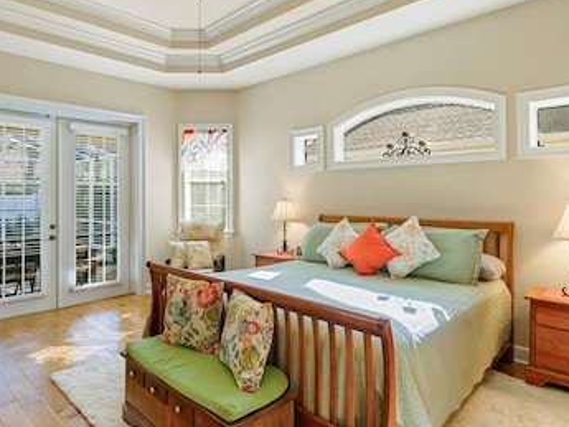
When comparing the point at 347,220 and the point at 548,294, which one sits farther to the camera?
the point at 347,220

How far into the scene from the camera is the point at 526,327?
3.21m

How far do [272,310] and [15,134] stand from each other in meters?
3.96

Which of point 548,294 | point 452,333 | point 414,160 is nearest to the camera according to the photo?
point 452,333

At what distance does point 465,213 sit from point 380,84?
1.54 m

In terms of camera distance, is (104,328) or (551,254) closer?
(551,254)

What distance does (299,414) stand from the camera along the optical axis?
2057mm

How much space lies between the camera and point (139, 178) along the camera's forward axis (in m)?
5.32

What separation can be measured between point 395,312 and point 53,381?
8.08 feet

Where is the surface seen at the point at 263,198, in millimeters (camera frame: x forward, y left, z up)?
(5342, 282, 211)

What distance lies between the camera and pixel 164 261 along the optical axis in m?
5.54

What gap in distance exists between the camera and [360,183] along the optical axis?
4.27 meters

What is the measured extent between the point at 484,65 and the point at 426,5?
711 millimetres

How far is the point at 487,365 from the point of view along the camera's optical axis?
2704 millimetres

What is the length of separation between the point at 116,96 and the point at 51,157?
41.8 inches

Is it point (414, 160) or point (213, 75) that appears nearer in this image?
point (414, 160)

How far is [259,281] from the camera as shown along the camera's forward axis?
9.95 feet

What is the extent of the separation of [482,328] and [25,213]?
184 inches

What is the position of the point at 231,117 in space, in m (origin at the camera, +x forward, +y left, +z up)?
(5.61, 0.74, 1.36)

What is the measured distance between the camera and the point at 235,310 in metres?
2.12

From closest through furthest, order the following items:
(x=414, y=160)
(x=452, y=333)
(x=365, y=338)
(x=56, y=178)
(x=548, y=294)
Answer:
(x=365, y=338)
(x=452, y=333)
(x=548, y=294)
(x=414, y=160)
(x=56, y=178)

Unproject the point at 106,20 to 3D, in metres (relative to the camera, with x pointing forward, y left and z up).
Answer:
(4.01, 1.81, 1.97)

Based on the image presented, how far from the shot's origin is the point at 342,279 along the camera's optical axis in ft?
10.3
